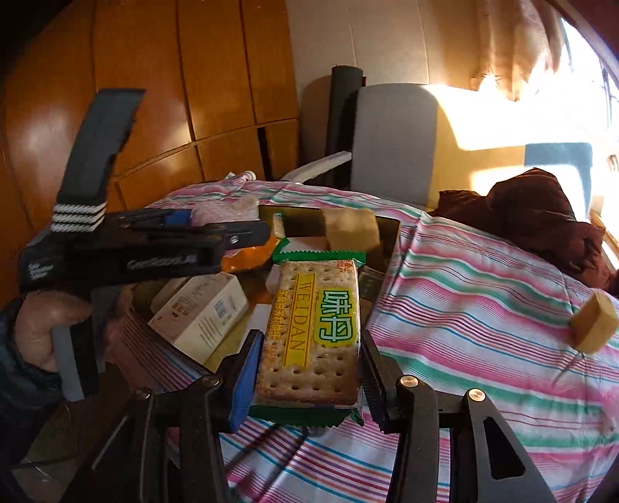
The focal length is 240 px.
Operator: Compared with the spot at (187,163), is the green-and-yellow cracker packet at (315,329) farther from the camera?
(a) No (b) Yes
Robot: a
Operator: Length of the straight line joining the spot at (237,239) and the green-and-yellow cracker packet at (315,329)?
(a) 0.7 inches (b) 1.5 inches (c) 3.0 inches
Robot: c
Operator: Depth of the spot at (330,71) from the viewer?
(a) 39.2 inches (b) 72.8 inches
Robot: a
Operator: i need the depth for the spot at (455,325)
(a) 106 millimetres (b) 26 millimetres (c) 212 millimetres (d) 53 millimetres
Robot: c
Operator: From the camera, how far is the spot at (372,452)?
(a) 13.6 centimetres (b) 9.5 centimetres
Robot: a
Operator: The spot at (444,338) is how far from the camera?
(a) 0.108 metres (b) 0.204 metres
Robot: b
